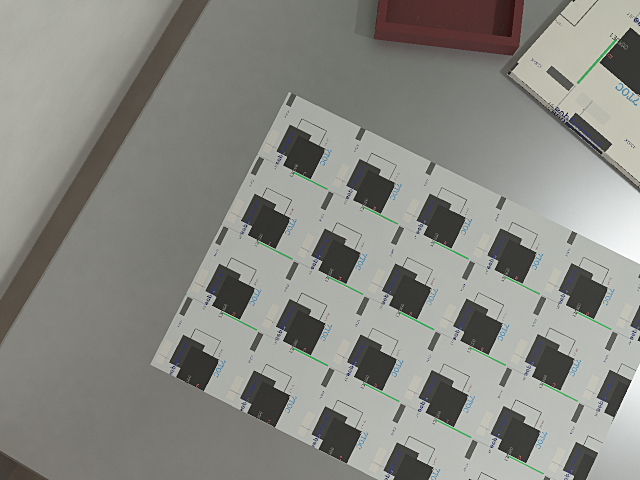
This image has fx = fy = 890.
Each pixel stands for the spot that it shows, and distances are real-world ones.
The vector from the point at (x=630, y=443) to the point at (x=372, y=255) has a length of 21.5 cm.
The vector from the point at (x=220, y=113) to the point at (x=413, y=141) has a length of 13.5 cm.
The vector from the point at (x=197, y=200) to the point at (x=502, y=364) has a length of 23.6 cm.
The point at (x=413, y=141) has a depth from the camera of 61.5 cm.
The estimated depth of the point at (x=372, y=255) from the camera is 60.9 cm.
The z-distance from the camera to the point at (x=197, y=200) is 61.2 cm.
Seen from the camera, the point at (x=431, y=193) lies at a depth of 61.2 cm.
